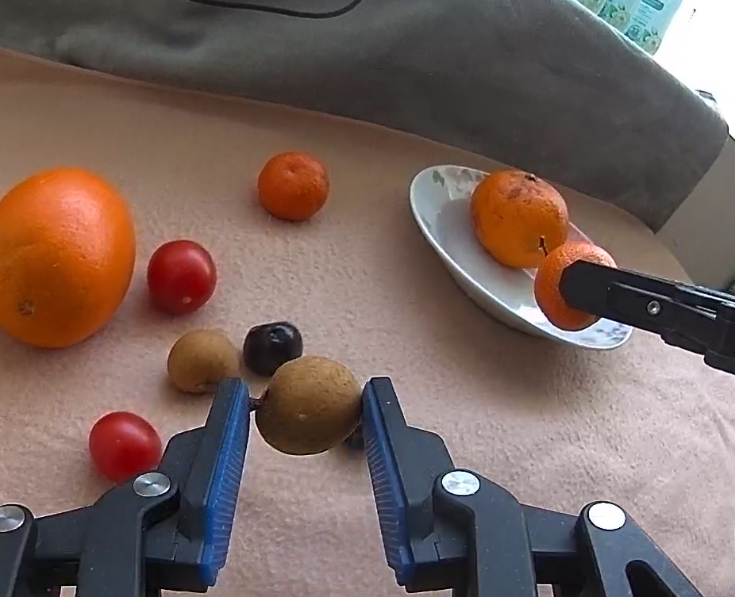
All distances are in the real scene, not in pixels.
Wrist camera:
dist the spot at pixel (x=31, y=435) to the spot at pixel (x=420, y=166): 33.5 cm
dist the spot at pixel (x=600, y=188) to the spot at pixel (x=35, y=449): 56.0 cm
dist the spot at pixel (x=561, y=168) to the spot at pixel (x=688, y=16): 41.5 cm
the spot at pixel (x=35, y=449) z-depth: 13.0 cm
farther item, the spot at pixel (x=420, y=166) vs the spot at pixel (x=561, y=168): the spot at pixel (x=561, y=168)
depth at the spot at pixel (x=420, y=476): 8.6 cm
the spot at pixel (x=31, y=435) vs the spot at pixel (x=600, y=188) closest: the spot at pixel (x=31, y=435)
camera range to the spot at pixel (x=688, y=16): 53.2 cm
